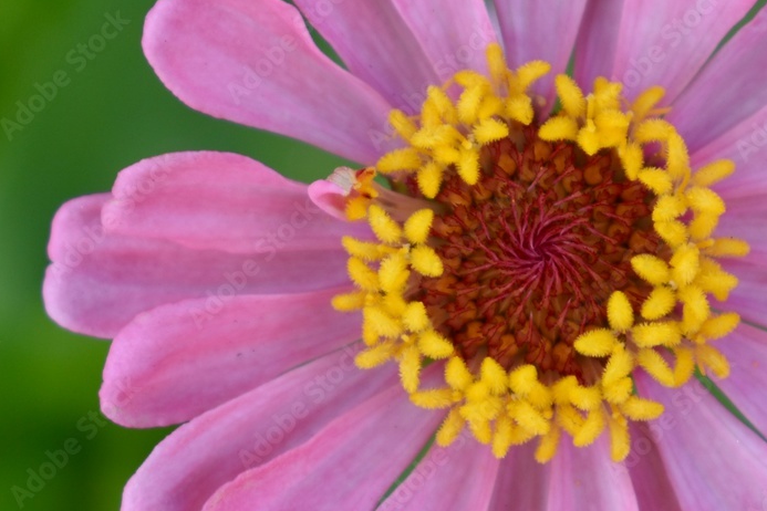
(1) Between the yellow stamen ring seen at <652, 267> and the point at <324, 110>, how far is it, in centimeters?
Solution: 2.3 centimeters.
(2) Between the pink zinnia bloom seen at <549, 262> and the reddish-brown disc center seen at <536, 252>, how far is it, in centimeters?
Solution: 0.1 centimeters.
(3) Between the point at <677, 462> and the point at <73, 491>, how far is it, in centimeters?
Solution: 5.5 centimeters.
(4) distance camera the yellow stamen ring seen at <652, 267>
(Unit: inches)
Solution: 4.3 inches.
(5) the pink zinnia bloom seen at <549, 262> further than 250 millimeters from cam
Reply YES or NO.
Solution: NO.
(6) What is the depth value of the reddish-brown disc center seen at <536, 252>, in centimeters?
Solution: 11.3 centimeters.
